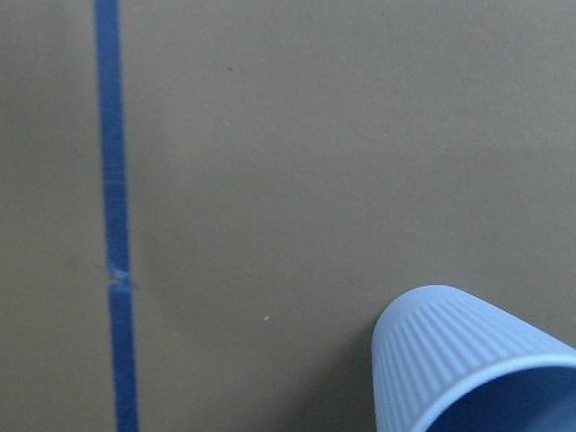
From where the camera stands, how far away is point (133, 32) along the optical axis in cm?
23.0

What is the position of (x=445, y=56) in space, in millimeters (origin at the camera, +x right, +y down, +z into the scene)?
(66, -66, 233)

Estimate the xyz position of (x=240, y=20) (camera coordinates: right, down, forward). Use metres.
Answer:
(-0.019, -0.079, 0.230)

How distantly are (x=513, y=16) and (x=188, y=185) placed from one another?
0.15m

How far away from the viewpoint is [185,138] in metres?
0.24

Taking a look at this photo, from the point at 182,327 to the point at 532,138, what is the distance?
17.1 cm

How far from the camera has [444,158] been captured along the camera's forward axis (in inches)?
9.42

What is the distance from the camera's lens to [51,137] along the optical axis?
0.24 metres

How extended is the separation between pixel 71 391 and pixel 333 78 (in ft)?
0.57

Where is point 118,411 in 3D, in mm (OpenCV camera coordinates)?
(-74, 85, 254)

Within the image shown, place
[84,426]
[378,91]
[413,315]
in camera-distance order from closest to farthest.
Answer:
[413,315]
[378,91]
[84,426]

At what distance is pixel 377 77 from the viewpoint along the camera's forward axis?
0.23 meters

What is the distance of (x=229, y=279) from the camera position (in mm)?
246

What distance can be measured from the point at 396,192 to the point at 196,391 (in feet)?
0.40

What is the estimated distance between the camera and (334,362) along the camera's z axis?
0.25 meters

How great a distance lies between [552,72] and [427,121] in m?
0.06

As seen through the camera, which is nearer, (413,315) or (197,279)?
(413,315)

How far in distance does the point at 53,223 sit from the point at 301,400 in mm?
131

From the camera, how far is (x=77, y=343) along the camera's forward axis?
0.25 metres

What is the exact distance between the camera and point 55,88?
23.3 centimetres

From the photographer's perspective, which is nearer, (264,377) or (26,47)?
(26,47)

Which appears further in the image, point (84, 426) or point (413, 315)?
point (84, 426)

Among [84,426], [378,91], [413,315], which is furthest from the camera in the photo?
[84,426]
